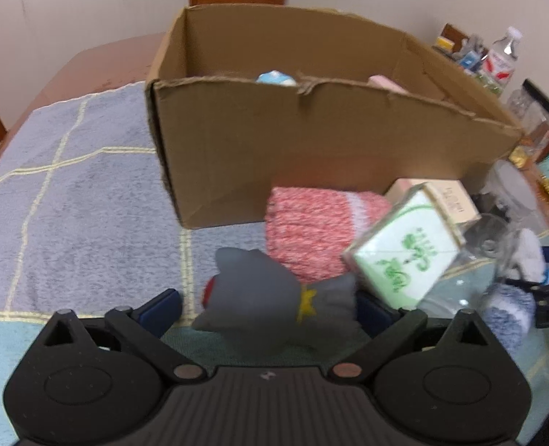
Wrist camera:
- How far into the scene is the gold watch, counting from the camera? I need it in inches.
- no gold watch in view
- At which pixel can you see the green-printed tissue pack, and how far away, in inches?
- 405,256, 4.9 inches
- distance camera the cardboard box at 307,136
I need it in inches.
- 4.9 inches
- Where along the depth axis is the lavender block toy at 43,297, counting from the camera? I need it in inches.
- no lavender block toy visible
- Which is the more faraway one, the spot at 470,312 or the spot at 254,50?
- the spot at 254,50
